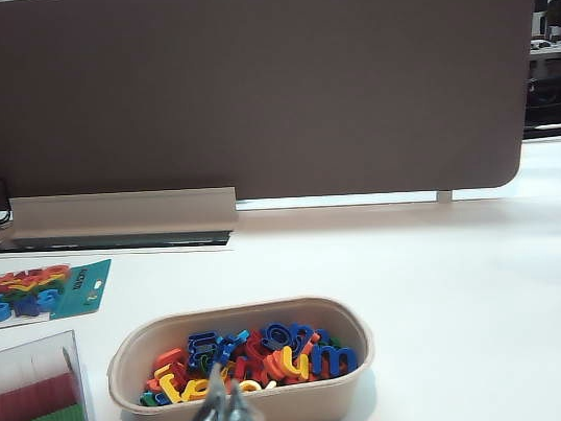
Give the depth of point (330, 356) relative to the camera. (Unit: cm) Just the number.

35.7

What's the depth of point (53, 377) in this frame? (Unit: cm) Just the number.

34.9

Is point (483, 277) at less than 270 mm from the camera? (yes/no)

No.

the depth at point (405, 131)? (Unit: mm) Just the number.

698

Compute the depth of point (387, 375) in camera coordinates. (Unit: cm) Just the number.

38.3

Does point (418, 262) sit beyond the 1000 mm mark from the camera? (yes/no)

No.

